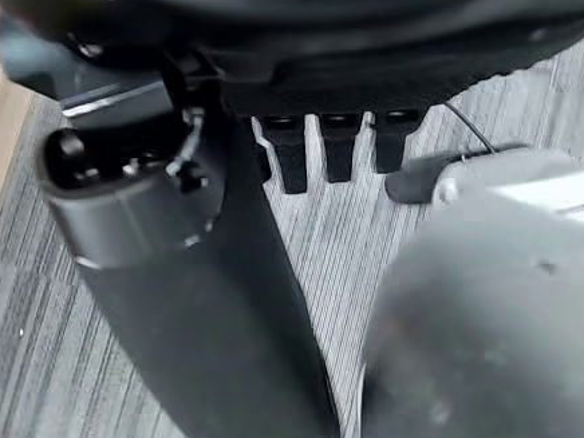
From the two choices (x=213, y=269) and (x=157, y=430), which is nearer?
(x=213, y=269)

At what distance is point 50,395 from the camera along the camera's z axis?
655 millimetres

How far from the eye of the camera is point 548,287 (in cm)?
7.2

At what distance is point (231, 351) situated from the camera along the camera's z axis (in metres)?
0.073

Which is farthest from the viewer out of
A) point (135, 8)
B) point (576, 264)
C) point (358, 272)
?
point (358, 272)

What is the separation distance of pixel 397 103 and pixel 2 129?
765 mm

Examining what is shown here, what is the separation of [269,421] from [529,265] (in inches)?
2.35

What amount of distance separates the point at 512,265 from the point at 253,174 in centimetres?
5.4

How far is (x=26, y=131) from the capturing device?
0.698 metres

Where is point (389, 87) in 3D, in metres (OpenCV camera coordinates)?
(0.016, -0.022, 0.067)

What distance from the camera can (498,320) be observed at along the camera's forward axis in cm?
7.0

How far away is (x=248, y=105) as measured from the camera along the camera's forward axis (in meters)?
0.069

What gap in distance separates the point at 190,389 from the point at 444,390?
45 millimetres

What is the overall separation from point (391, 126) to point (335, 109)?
0.046 m

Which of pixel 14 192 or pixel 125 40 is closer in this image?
pixel 125 40

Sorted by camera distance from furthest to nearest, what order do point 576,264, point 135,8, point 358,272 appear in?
1. point 358,272
2. point 576,264
3. point 135,8

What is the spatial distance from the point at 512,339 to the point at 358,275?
1.822 ft

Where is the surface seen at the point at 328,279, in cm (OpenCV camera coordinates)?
(5.6, 9.2, 61.9)

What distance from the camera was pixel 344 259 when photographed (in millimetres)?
620

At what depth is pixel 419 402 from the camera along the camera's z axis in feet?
0.229

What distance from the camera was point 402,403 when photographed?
0.072 m

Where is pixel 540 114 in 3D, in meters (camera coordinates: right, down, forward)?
(0.367, -0.155, 0.600)

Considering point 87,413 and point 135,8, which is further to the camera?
point 87,413
